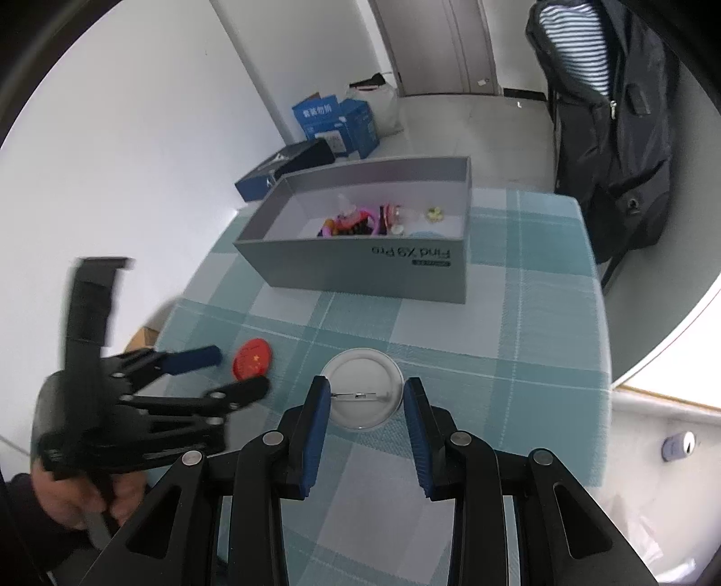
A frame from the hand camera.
The white pin badge @ (363, 388) — depth? Answer in millimetres. Tell me briefly.
Answer:
The camera is 129 mm from the white pin badge @ (363, 388).
Need depth of point (547, 204) from the camera. Answer in millimetres. Tell me briefly.
Answer:
Depth: 214 mm.
Need depth of point (456, 255) from the camera. Answer in millimetres. Tell me briefly.
Answer:
Its depth is about 150 mm.
Can you tell how far point (437, 86) is from the camera? Answer in millimetres. Tell me briefly.
Answer:
About 1663 mm.
I want to know how far point (161, 224) is from the camera. Answer in millimetres. Tell me briefly.
Answer:
About 764 mm from the camera.
Please tell me the depth of point (363, 185) as seen from the camera. Answer in millimetres. Tell me briefly.
Answer:
It's roughly 238 mm from the lens.
